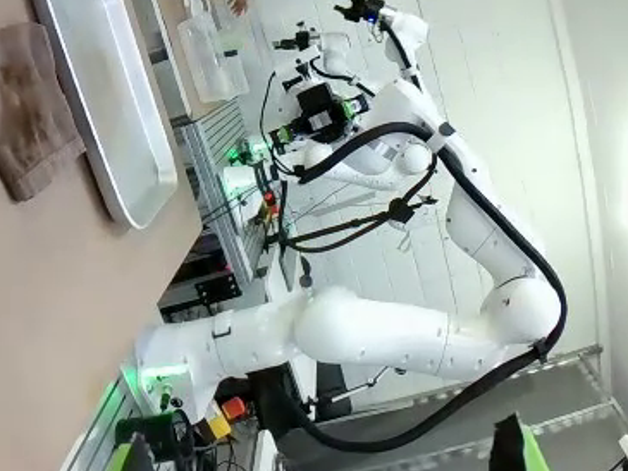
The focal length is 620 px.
(1) Tell me the distance between the camera and the cloth near (24, 109).
Solution: Approximately 0.56m
(2) What's the depth of the spot at (506, 38) in this frame?
Solution: Approximately 3.51m
(3) please estimate depth for the spot at (4, 143)
Solution: Approximately 0.51m
(4) Guess how far the spot at (181, 404) is from the lens.
Solution: Approximately 1.03m
(5) Can you tell if the spot at (627, 238) is more than 6m away from the camera?
Solution: No
(6) What distance is the spot at (28, 35) from the camera at?
Solution: Approximately 0.59m
(7) Estimate the camera's range to the spot at (270, 275).
Solution: Approximately 2.37m
(8) For the log: distance between the cloth near (24, 109) and the spot at (28, 35)?
Solution: Approximately 0.09m
